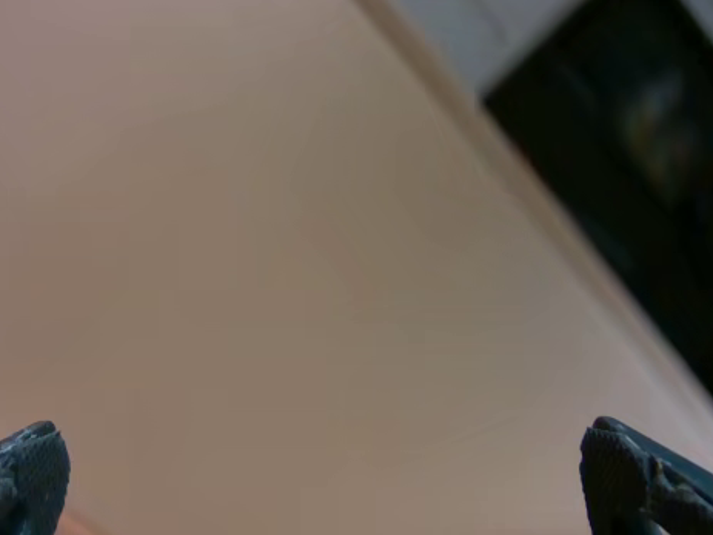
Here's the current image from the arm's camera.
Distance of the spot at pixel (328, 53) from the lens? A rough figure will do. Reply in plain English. The distance between the lens and the spot at pixel (328, 53) is 56 centimetres.
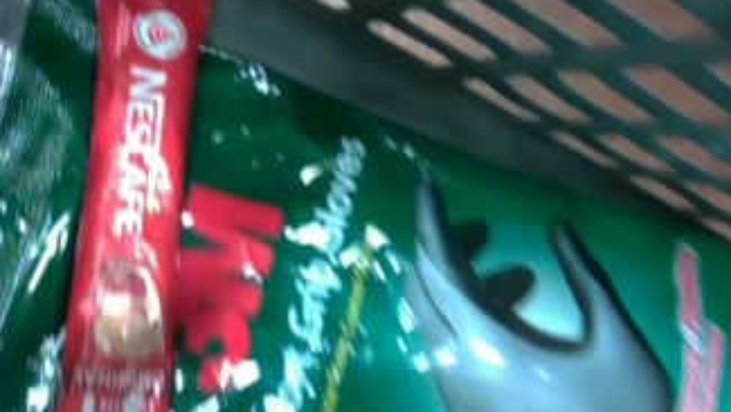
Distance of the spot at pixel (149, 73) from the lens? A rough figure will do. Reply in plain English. The distance between the lens and the spot at pixel (149, 73) is 21 centimetres.
